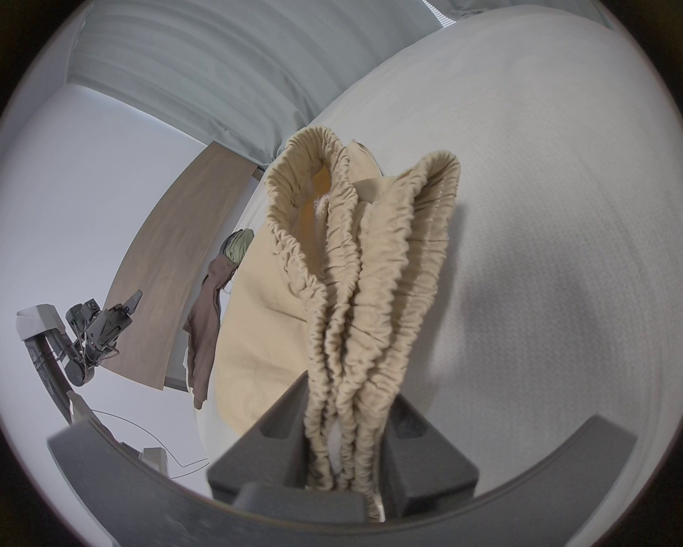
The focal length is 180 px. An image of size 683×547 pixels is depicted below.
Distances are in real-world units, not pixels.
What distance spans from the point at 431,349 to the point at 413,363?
0.034ft

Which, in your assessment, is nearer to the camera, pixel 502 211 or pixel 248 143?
pixel 502 211

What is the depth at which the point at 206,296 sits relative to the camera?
394mm

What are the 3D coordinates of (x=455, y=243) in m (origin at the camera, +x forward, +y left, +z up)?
(0.080, -0.056, 0.015)

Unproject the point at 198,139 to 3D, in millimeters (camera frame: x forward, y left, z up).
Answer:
(921, 1014, 961)

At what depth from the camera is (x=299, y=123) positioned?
0.907 metres

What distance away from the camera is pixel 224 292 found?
0.370m

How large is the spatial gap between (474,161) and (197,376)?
580 mm

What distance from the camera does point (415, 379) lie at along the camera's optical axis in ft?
0.237

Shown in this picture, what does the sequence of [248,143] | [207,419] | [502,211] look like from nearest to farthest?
[502,211] → [207,419] → [248,143]

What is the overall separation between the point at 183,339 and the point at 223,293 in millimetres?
624

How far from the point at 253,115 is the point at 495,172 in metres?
1.378

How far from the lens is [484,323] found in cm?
6.0

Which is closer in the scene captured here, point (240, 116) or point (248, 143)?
point (240, 116)

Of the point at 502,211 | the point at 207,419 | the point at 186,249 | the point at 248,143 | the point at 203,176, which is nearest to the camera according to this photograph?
the point at 502,211

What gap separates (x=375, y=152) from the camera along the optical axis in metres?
0.168

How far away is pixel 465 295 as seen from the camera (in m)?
0.070

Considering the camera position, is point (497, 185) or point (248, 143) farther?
point (248, 143)

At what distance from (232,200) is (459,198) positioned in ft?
4.126

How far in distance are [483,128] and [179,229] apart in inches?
46.41

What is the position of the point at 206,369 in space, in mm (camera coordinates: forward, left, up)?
(324, 298, -210)

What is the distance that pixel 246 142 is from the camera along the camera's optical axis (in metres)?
1.027

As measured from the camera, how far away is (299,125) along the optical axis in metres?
0.917
